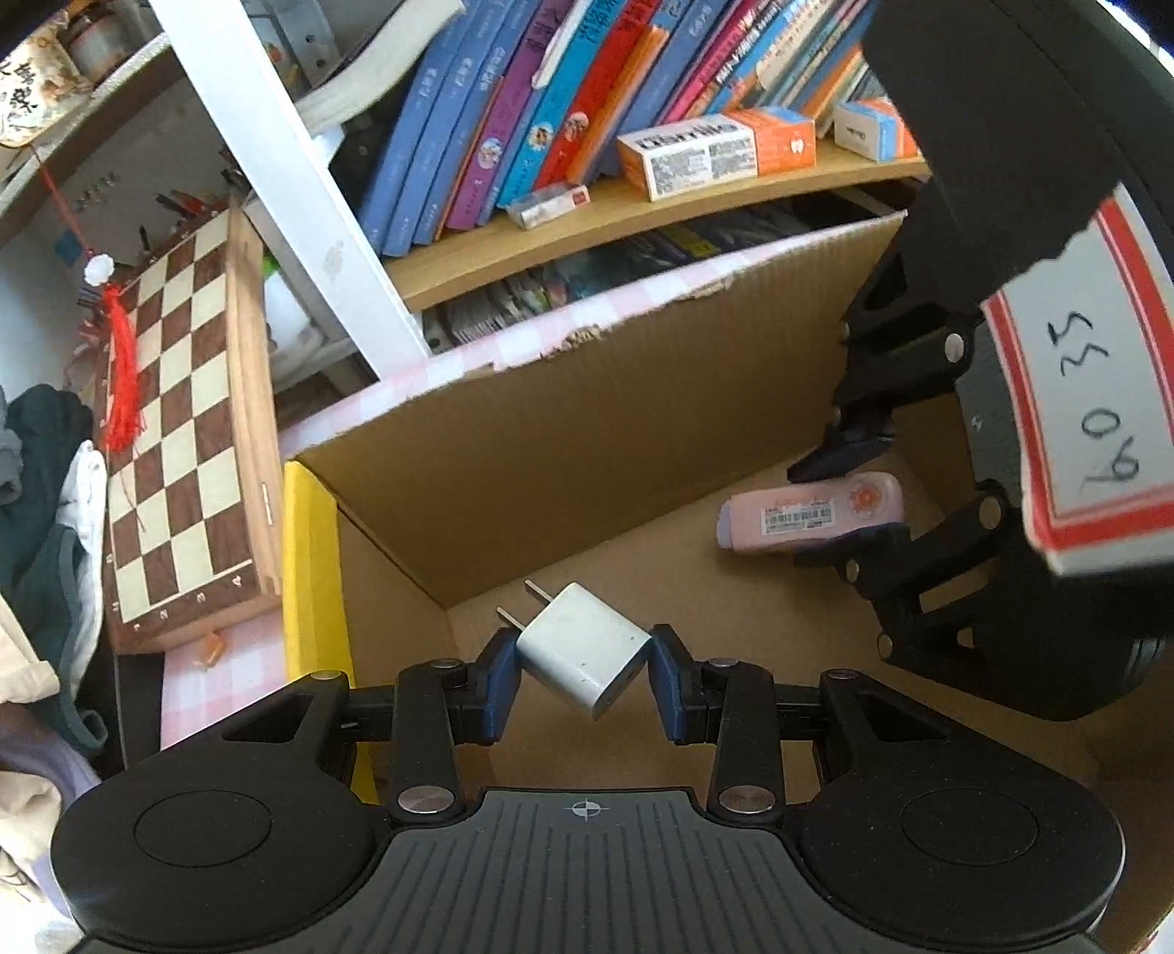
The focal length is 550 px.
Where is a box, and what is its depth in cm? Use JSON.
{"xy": [558, 448], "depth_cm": 19.3}
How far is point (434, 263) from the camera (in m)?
0.37
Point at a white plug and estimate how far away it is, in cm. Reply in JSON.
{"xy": [584, 657], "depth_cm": 13.8}
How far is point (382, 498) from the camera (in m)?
0.18
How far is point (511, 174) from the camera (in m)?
0.35
